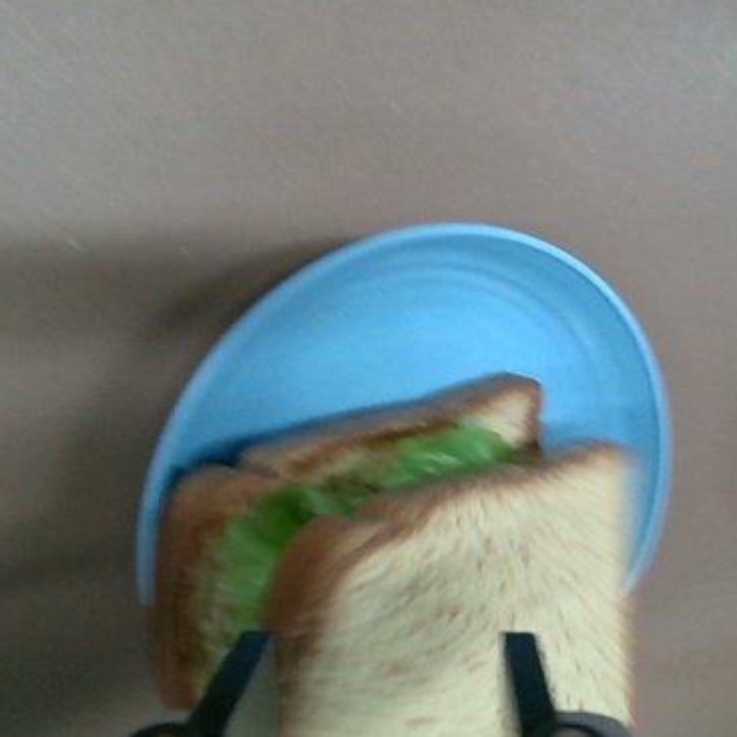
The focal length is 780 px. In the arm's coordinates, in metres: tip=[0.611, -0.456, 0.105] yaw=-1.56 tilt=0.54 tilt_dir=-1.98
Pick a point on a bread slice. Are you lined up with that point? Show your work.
Bread slice: at (396, 599)
Going straight down, the gripper lands at: (369, 648)
Error right in the picture ≈ 0.008 m
Error up in the picture ≈ 0.009 m
Picture right, in the arm's axes = (cos(yaw), sin(yaw)) = (cos(-1.56), sin(-1.56)) = (0.011, -1.000)
Picture up, in the arm's axes = (-sin(yaw), cos(yaw)) = (1.000, 0.011)
Move = error right × picture right + error up × picture up = 0.008 × (0.011, -1.000) + 0.009 × (1.000, 0.011) = (0.009, -0.008) m
Goal = tip + move = (0.611, -0.456) + (0.009, -0.008) = (0.620, -0.464) m
Length of the move = √(0.009² + (-0.008)²) = 0.012 m
Lined up (within 0.02 m)? 0.012 < 0.02, so yes
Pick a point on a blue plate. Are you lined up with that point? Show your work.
Blue plate: at (410, 314)
Going straight down, the gripper lands at: (369, 648)
Error right in the picture ≈ 0.062 m
Error up in the picture ≈ 0.050 m
Picture right, in the arm's axes = (cos(yaw), sin(yaw)) = (cos(-1.56), sin(-1.56)) = (0.011, -1.000)
Picture up, in the arm's axes = (-sin(yaw), cos(yaw)) = (1.000, 0.011)
Move = error right × picture right + error up × picture up = 0.062 × (0.011, -1.000) + 0.050 × (1.000, 0.011) = (0.051, -0.061) m
Goal = tip + move = (0.611, -0.456) + (0.051, -0.061) = (0.662, -0.517) m
Length of the move = √(0.051² + (-0.061)²) = 0.080 m
Lined up (within 0.02 m)? 0.080 ≥ 0.02, so no
